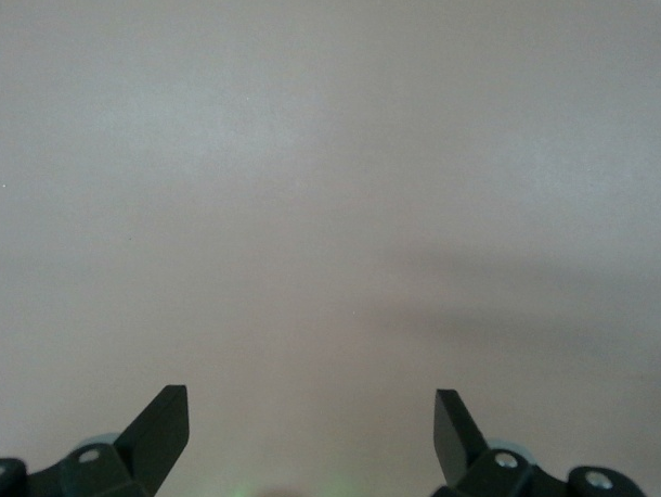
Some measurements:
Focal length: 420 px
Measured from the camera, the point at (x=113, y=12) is 0.58 meters away.
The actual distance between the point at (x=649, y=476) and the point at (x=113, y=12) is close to 1.07 meters.
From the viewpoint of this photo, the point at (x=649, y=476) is 0.65 meters away.
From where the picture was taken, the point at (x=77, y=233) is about 0.63 meters away.
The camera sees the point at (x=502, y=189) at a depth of 0.60 meters.
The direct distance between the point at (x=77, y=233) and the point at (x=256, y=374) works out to 0.34 meters.
